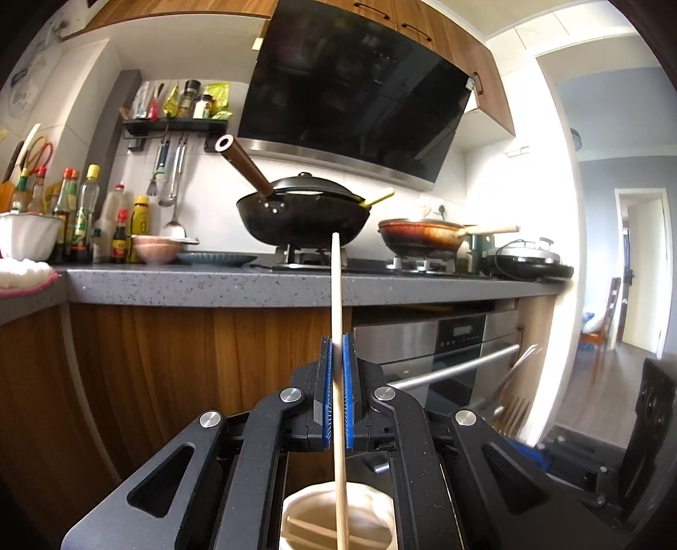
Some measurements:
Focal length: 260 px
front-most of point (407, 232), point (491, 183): Point (407, 232)
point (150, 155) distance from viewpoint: 67.1 centimeters
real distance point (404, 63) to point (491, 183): 78.6 centimeters
